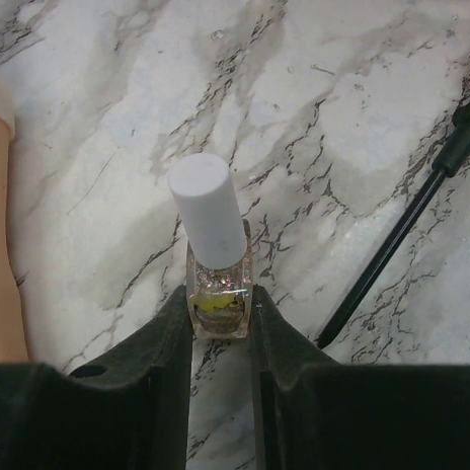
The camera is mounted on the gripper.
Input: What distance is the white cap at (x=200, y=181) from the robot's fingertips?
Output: Approx. 6.5 centimetres
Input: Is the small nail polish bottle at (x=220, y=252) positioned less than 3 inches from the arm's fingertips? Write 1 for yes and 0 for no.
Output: 1
